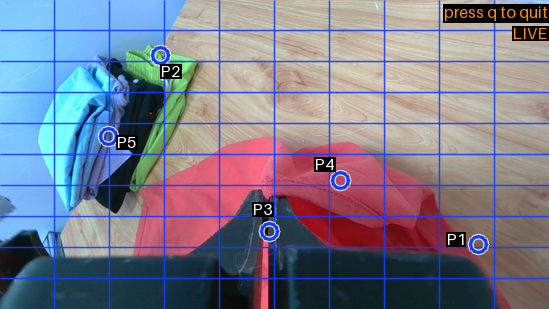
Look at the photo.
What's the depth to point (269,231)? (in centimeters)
roughly 9.5 centimeters
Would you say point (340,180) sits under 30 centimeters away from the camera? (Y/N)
Y
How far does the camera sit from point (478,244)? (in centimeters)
roughly 25.2 centimeters
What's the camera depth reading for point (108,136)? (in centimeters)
roughly 54.0 centimeters
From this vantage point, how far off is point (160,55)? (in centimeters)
roughly 68.9 centimeters
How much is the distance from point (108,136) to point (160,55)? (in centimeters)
roughly 24.1 centimeters
